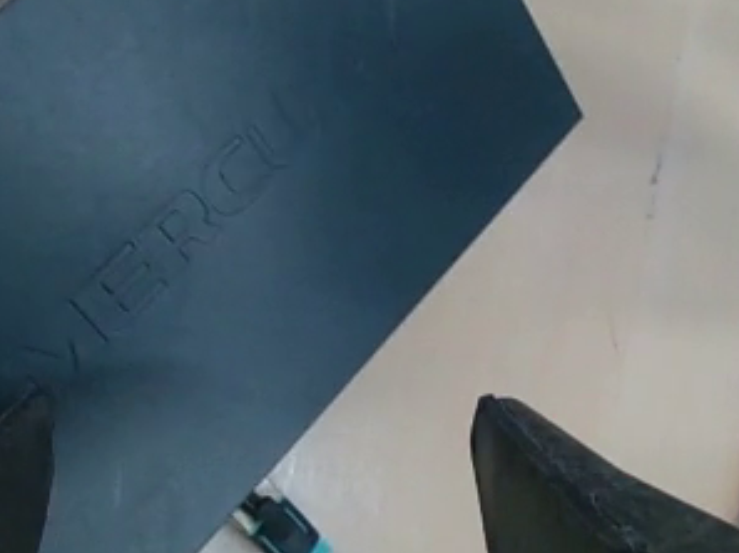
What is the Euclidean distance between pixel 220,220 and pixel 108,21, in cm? 4.0cm
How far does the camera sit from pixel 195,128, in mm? 175mm
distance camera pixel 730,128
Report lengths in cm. 30.2cm
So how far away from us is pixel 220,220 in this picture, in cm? 18.0cm
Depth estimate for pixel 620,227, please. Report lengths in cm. 27.9cm
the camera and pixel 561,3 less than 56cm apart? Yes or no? Yes
